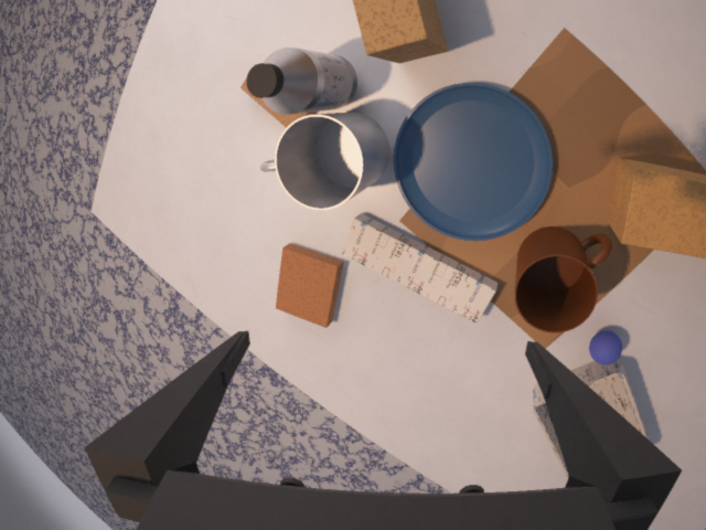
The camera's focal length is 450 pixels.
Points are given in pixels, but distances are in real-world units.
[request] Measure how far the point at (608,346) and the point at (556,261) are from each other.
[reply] approximately 4 inches
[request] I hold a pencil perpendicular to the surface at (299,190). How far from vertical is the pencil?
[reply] approximately 90°
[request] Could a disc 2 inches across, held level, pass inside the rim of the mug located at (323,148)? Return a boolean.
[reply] true
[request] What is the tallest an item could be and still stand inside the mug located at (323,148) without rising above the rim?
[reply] approximately 4 inches
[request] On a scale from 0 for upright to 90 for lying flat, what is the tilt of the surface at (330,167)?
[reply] approximately 89°
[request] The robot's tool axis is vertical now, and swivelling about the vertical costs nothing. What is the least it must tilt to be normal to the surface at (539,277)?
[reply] approximately 0°
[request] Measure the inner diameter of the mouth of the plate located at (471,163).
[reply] approximately 6 inches
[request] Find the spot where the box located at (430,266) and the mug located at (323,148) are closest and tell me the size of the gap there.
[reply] approximately 1 inch
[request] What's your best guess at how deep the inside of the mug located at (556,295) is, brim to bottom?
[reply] approximately 4 inches
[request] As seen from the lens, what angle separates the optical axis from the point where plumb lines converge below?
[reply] approximately 30°
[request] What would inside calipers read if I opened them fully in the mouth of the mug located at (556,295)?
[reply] approximately 3 inches
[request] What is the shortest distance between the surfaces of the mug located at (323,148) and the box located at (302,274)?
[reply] approximately 4 inches
